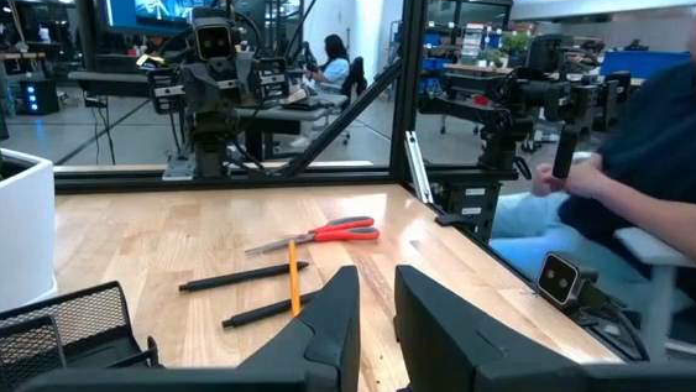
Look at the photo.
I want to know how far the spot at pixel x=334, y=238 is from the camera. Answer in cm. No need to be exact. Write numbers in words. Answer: Fifty-four centimetres.
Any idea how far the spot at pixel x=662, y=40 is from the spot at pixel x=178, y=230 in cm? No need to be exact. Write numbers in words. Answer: Four hundred seventy-eight centimetres.
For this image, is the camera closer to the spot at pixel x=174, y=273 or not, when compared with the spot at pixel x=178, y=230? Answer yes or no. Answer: Yes.
